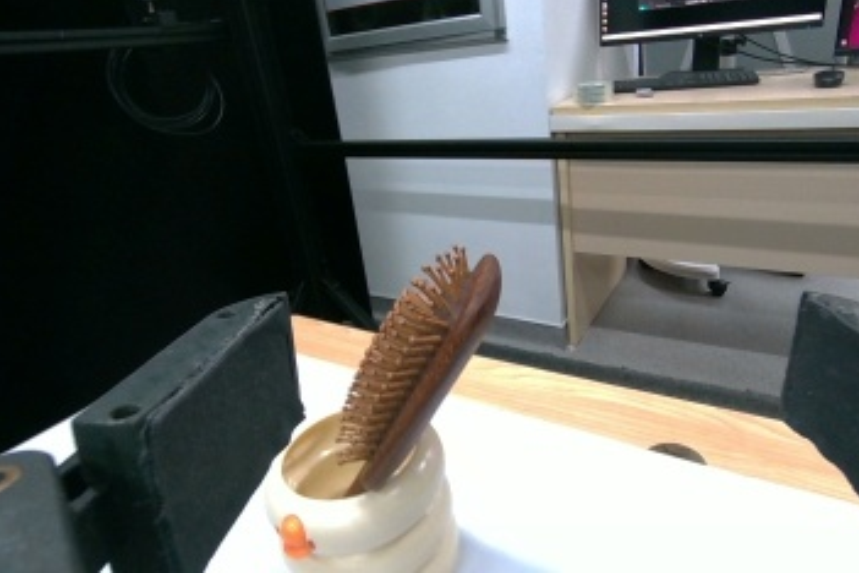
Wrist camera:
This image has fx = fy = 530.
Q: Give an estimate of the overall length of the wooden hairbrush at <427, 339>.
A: 112 millimeters
